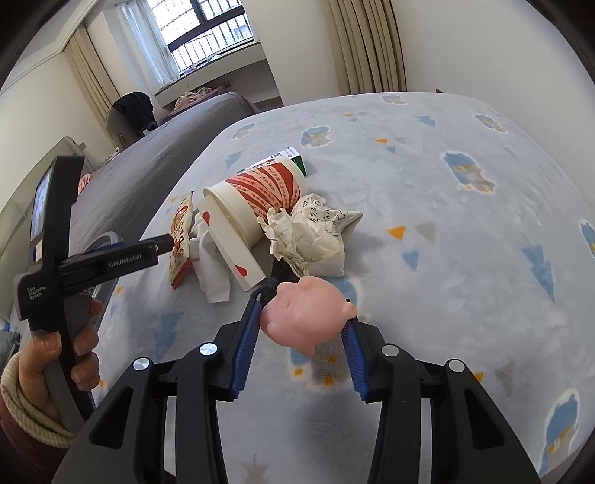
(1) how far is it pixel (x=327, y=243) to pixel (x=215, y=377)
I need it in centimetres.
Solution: 11 cm.
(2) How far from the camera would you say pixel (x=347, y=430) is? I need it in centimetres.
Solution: 10 cm.
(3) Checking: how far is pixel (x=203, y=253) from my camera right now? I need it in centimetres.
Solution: 19 cm.
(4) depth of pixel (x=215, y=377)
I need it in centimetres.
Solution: 6 cm.
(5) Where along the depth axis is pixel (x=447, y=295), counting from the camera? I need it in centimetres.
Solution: 14 cm.
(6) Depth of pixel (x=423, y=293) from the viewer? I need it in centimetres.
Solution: 14 cm.
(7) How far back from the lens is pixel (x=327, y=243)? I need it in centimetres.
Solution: 15 cm.
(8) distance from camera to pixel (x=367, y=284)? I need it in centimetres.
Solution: 16 cm.
